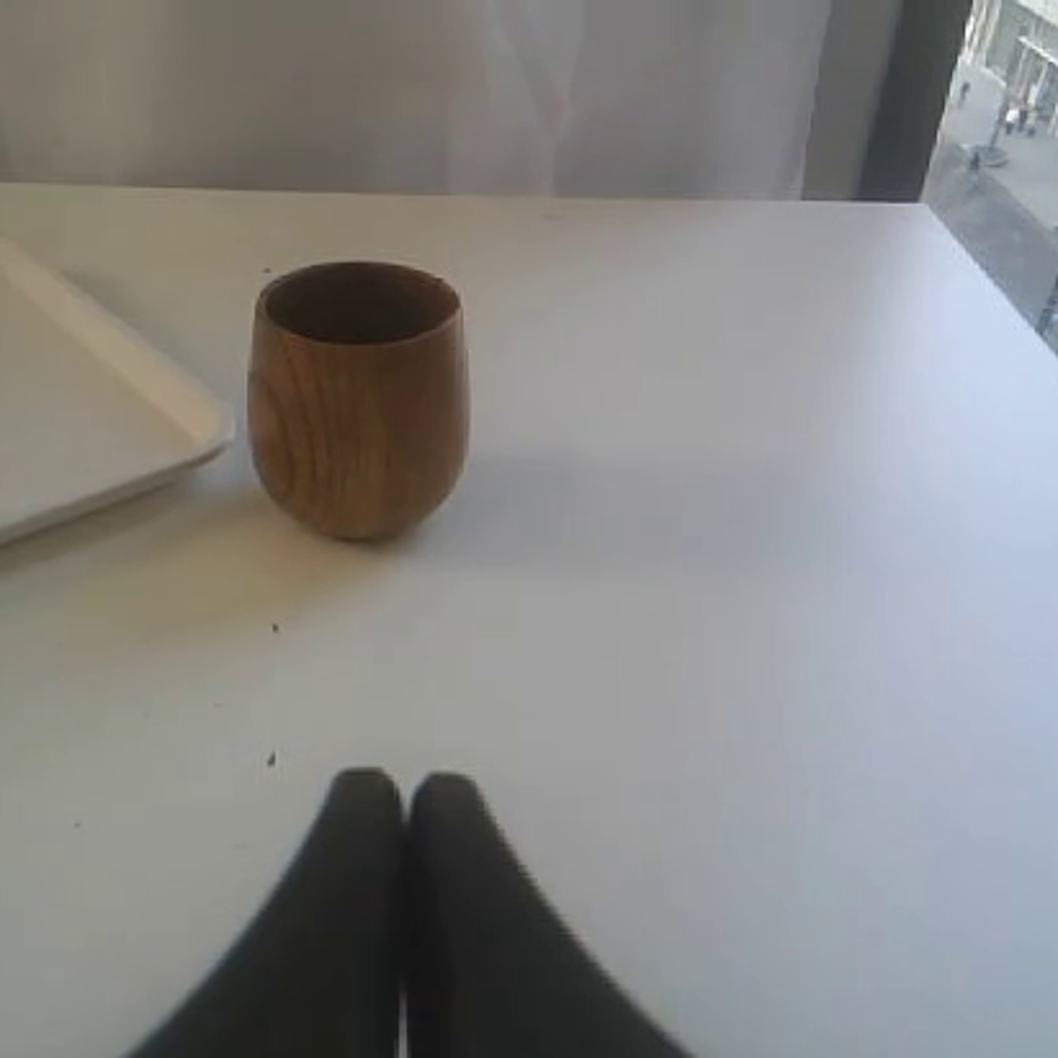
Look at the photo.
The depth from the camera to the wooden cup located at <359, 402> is four hundred twenty-three millimetres.
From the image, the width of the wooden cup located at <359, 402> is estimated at seventy-eight millimetres.
